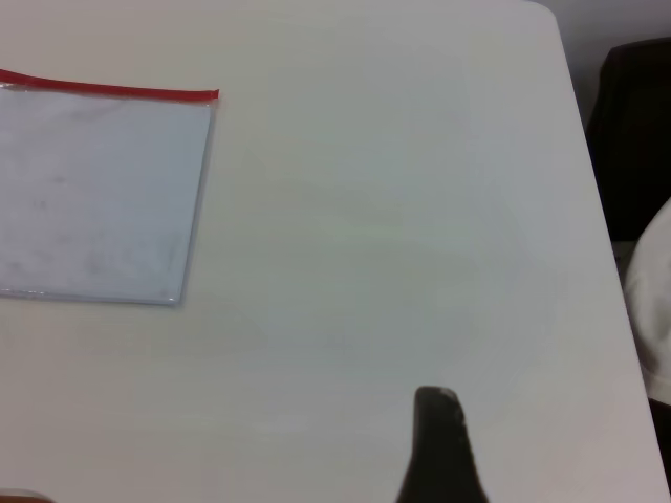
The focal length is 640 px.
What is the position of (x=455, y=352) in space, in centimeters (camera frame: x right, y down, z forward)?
(9.9, 7.6, 50.4)

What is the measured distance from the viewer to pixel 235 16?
694 mm

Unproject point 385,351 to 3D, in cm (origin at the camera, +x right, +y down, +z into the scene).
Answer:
(4.4, 7.4, 50.0)

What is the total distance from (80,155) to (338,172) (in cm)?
23.3

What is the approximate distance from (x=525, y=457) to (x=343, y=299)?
180 mm

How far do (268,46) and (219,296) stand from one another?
0.299 metres

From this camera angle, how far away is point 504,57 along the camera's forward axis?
27.20 inches

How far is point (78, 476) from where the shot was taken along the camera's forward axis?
0.436m

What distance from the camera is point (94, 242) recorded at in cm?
53.2

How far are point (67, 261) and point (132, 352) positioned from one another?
0.329ft

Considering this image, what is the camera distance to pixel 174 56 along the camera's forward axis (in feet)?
2.146

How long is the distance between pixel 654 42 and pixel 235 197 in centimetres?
63.0

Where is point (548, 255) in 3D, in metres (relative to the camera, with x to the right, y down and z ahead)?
(0.191, -0.002, 0.560)

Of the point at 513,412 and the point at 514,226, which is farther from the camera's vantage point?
the point at 514,226

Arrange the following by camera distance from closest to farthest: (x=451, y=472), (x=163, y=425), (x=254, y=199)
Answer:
1. (x=451, y=472)
2. (x=163, y=425)
3. (x=254, y=199)

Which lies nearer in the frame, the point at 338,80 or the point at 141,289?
the point at 141,289

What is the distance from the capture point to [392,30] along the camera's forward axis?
2.298ft

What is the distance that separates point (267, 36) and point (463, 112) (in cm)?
22.3

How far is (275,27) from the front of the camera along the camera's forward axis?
0.689 m

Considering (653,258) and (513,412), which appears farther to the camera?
(653,258)

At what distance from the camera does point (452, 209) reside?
57.9 centimetres

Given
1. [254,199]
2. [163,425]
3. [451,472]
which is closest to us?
[451,472]

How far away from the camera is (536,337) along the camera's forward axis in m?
0.516
